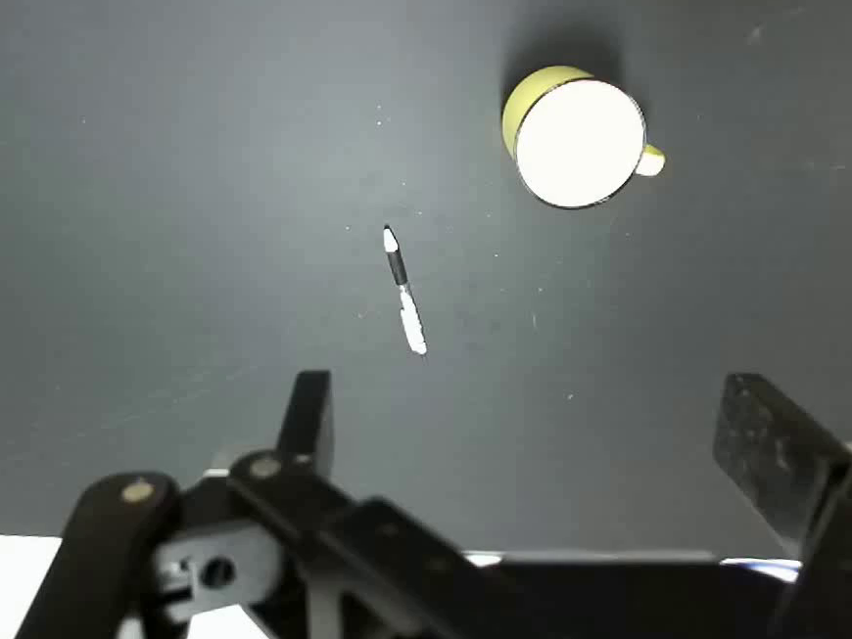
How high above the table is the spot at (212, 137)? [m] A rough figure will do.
0.00m
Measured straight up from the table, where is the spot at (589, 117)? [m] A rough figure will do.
0.09m
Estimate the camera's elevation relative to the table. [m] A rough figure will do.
0.59m
